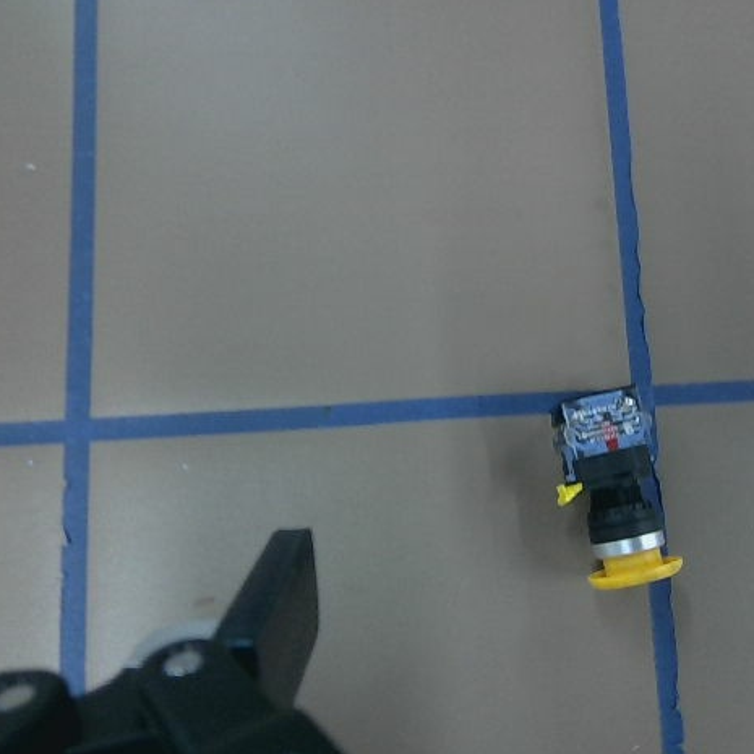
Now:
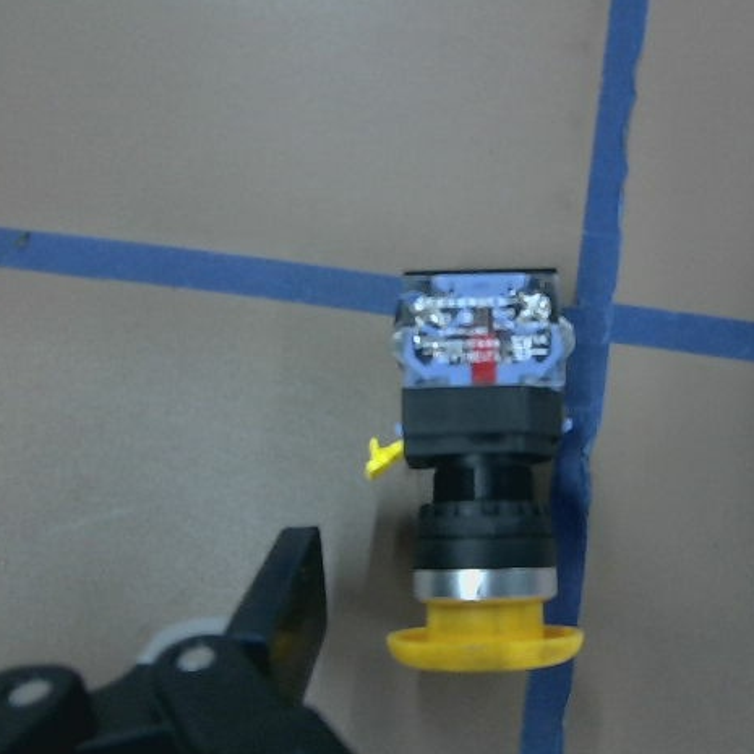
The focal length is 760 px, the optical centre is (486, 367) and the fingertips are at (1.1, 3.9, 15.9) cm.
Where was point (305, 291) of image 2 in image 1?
[491, 409]
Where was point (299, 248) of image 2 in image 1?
[481, 386]
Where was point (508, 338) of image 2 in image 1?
[620, 424]
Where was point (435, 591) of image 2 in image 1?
[606, 552]
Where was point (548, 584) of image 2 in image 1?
[660, 538]
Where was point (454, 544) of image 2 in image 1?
[615, 528]
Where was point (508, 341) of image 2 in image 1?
[620, 426]
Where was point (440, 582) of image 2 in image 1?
[608, 548]
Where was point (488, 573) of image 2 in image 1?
[632, 539]
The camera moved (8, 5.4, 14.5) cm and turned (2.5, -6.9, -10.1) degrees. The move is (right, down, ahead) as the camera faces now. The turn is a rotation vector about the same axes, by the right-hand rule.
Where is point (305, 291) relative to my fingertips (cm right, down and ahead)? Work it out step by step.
Same point in image 1: (491, 409)
Lens distortion: small
With the camera's turn undone = (491, 409) rotated by (-2.5, 6.9, 10.1) degrees = (572, 451)
Shift in x = 572 - 305 = 267 px
Pixels from centre = 572 - 486 = 86 px
Depth = (focal length * move right - pixels from centre * move ahead) / shift = (760 * 8 - 86 * 14.5) / 267 = (6080 - 1247) / 267 = 4833 / 267 = 18.1 cm
Right of the camera = (x - centre x) * depth / focal length = (305 - 486) * 18.1 / 760 = -4.3 cm
Down from the camera = (y - centre y) * depth / focal length = (291 - 367) * 18.1 / 760 = -1.8 cm
Offset = (right, down, depth) - fingertips = (-4.3, -1.8, 18.1) - (1.1, 3.9, 15.9) = (-5.4, -5.7, 2.2) cm
Between the fingers? no
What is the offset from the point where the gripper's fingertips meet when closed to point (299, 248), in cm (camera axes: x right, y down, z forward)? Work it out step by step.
Same point in image 1: (481, 386)
Lens distortion: small
With the camera's turn undone = (481, 386) rotated by (-2.5, 6.9, 10.1) degrees = (566, 426)
Shift in x = 566 - 299 = 267 px
Pixels from centre = 566 - 486 = 80 px
Depth = (focal length * move right - pixels from centre * move ahead) / shift = (760 * 8 - 80 * 14.5) / 267 = (6080 - 1160) / 267 = 4920 / 267 = 18.4 cm
Right of the camera = (x - centre x) * depth / focal length = (299 - 486) * 18.4 / 760 = -4.5 cm
Down from the camera = (y - centre y) * depth / focal length = (248 - 367) * 18.4 / 760 = -2.9 cm
Offset = (right, down, depth) - fingertips = (-4.5, -2.9, 18.4) - (1.1, 3.9, 15.9) = (-5.6, -6.8, 2.5) cm
Between the fingers? no
